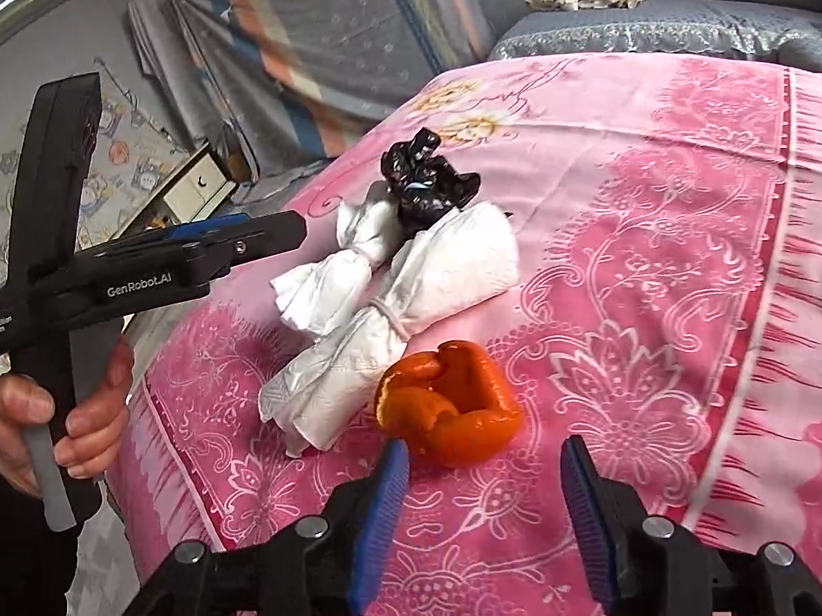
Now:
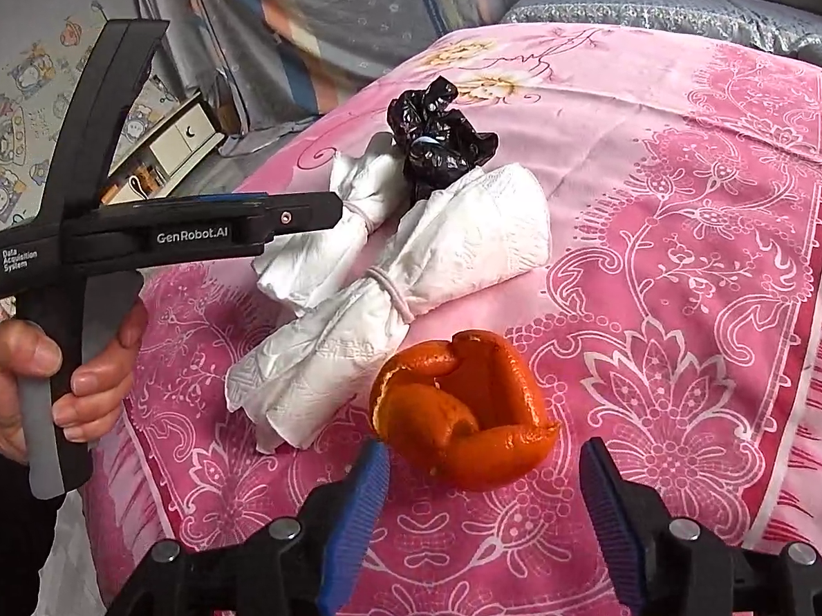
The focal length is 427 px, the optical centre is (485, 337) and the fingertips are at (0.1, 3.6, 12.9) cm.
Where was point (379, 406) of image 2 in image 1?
[381, 406]
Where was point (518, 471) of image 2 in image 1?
[491, 447]
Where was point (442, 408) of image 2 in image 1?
[430, 402]
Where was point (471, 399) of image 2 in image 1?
[453, 395]
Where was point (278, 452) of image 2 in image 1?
[305, 455]
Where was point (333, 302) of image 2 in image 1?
[343, 328]
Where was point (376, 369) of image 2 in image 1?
[379, 378]
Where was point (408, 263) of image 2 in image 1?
[400, 292]
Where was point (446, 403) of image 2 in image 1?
[433, 398]
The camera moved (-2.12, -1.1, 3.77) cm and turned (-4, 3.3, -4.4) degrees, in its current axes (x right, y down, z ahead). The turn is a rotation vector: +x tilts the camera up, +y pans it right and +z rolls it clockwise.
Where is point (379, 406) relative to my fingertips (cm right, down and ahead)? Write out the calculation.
Match in image 1: (381, 406)
Lens distortion: small
Without the rotation = (381, 406) rotated by (4, -3.3, 4.4) degrees = (352, 367)
Disparity in y = 367 - 406 = -39 px
Pixels from centre = 367 - 337 = 30 px
Depth = (focal length * move down - pixels from centre * move ahead) / disparity = (427 * (-1.1) - 30 * 3.77) / (-39) = (-469.7 - 113.1) / (-39) = -582.8 / (-39) = 14.9 cm
Right of the camera = (x - centre x) * depth / focal length = (379 - 485) * 14.9 / 427 = -3.7 cm
Down from the camera = (y - centre y) * depth / focal length = (406 - 337) * 14.9 / 427 = 2.4 cm
From the fingertips = (right, down, depth) - fingertips = (-3.7, 2.4, 14.9) - (0.1, 3.6, 12.9) = (-3.8, -1.2, 2.0) cm
Between the fingers? no
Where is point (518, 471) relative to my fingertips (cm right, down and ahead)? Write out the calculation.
Match in image 1: (491, 447)
Lens distortion: small
Without the rotation = (491, 447) rotated by (4, -3.3, 4.4) degrees = (459, 415)
Disparity in x = 459 - 518 = -59 px
Pixels from centre = 459 - 485 = -26 px
Depth = (focal length * move right - pixels from centre * move ahead) / disparity = (427 * (-2.12) - (-26) * 3.77) / (-59) = (-905.24 - (-98.02)) / (-59) = -807.22 / (-59) = 13.7 cm
Right of the camera ≈ 1.1 cm
Down from the camera ≈ 4.5 cm
From the fingertips = (right, down, depth) - fingertips = (1.1, 4.5, 13.7) - (0.1, 3.6, 12.9) = (1.0, 0.9, 0.8) cm
Between the fingers? maybe
